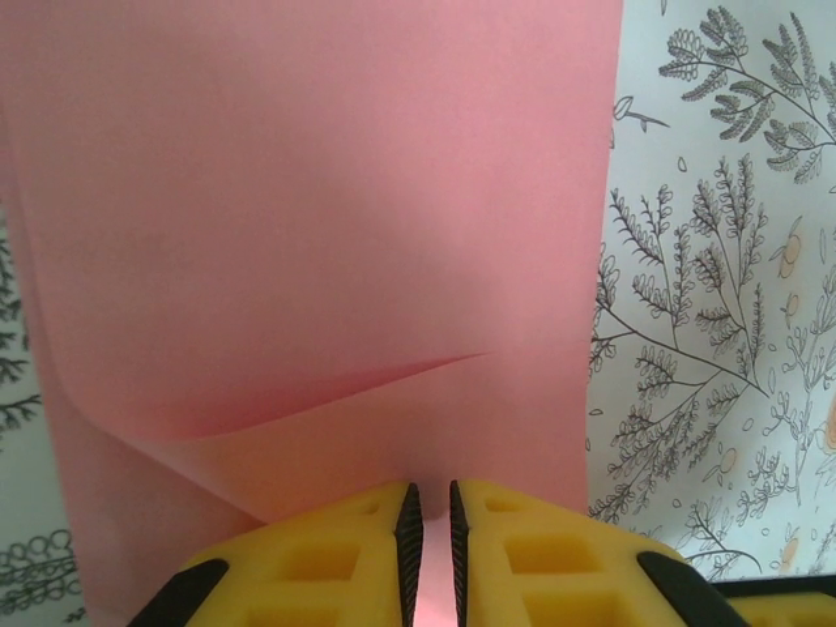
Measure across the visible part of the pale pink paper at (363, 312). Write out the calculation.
Physical size ~ 9.6 cm
Edges: (28, 312), (591, 312)
Size in pixels = 591 - 28 = 563 px
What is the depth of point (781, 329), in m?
0.16
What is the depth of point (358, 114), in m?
0.07
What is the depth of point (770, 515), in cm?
19.4
